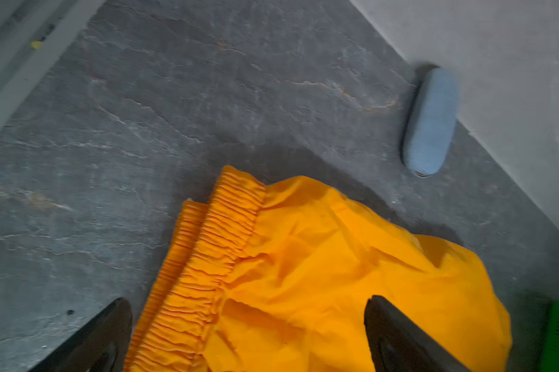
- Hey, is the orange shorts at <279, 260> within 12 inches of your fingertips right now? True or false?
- True.
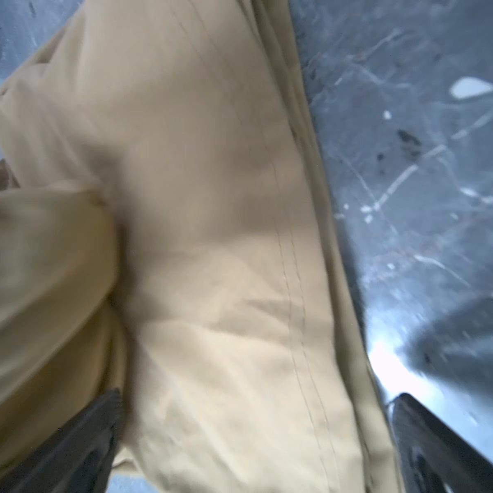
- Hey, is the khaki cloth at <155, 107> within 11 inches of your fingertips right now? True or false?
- True.
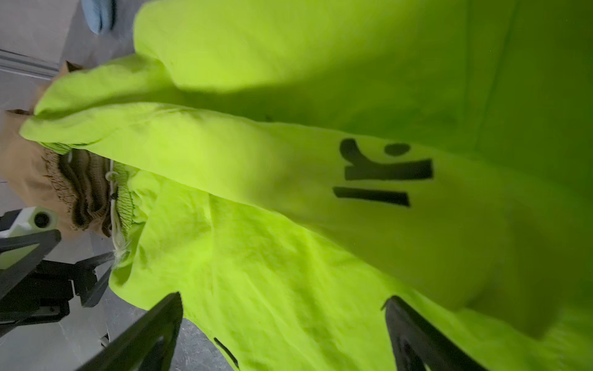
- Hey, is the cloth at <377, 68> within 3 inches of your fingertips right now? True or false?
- False.
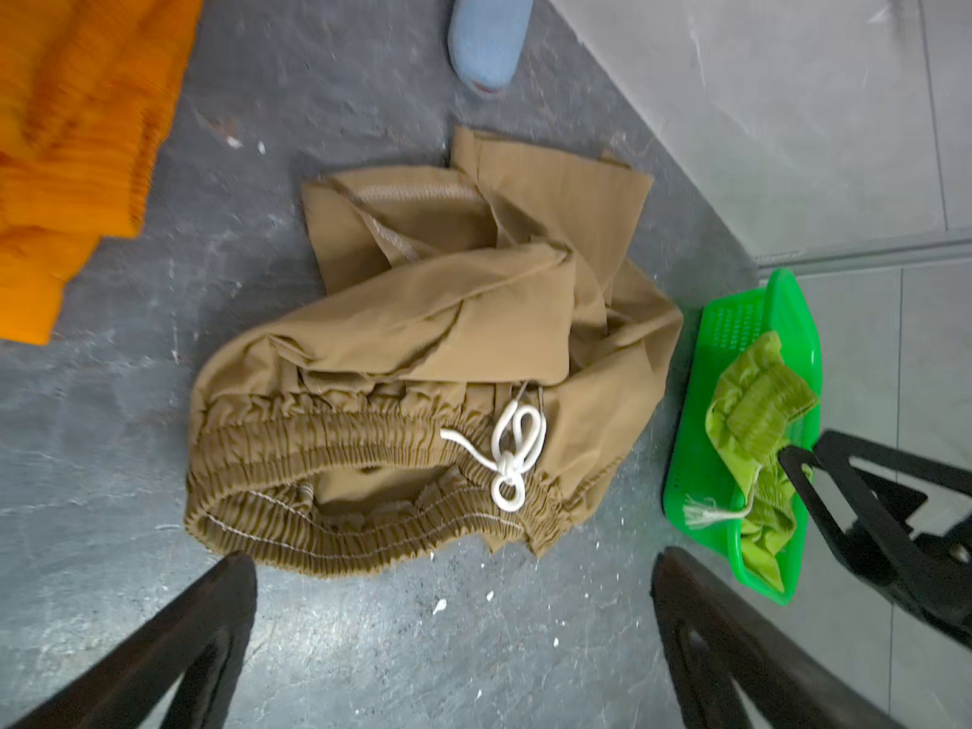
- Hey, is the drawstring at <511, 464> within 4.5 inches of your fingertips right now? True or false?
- False.
